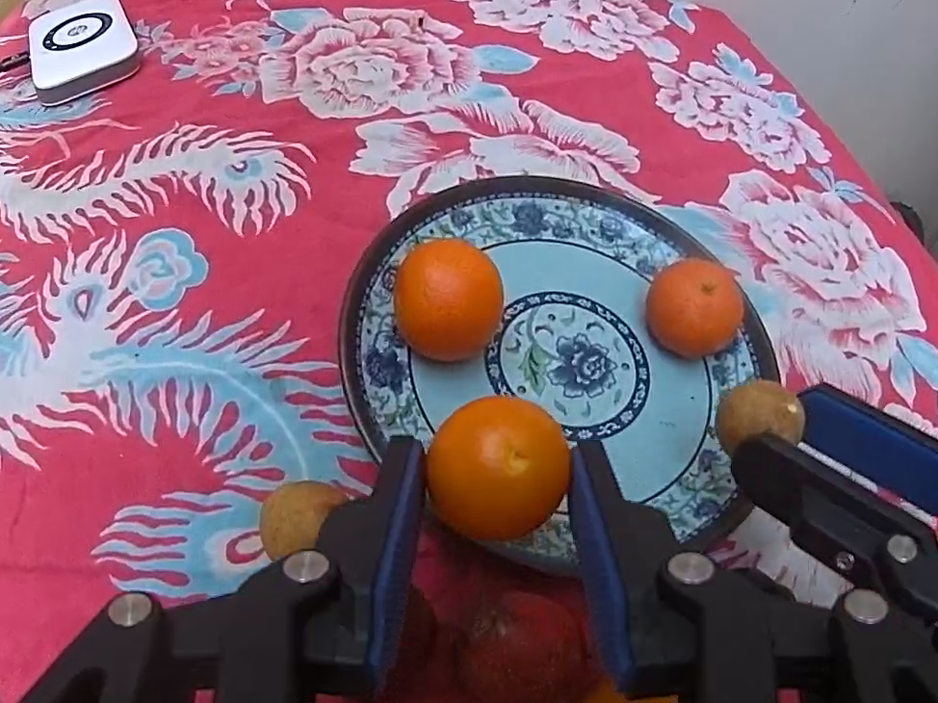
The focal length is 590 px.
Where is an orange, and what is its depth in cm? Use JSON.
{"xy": [496, 464], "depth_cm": 11.1}
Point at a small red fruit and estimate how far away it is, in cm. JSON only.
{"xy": [523, 651], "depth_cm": 11.5}
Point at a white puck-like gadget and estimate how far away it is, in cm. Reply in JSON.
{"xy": [84, 47], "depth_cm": 23.1}
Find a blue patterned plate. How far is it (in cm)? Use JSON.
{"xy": [576, 251], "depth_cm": 22.1}
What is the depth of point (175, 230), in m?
0.20
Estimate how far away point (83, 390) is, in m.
0.15
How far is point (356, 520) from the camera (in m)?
0.09
